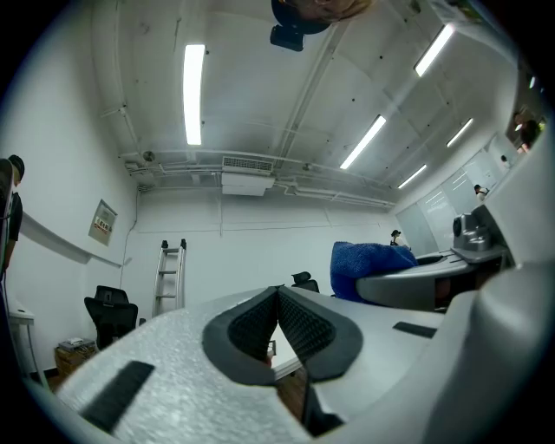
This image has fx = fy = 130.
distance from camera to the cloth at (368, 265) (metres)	0.10
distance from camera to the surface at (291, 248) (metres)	2.69
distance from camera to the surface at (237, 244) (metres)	2.38
